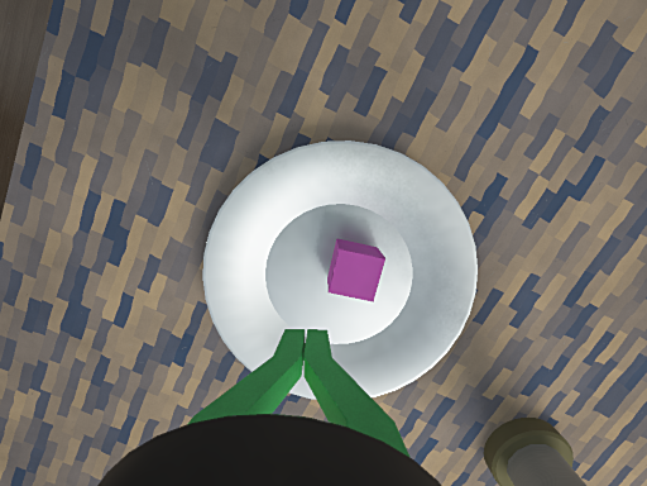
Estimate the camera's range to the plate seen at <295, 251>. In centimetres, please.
about 27.9 centimetres
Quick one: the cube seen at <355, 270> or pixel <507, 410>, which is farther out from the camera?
pixel <507, 410>
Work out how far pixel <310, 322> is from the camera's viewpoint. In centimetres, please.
about 29.5 centimetres
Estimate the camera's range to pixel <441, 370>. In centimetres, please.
about 31.2 centimetres
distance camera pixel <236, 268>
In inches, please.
about 10.8 inches
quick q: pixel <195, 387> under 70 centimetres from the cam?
yes
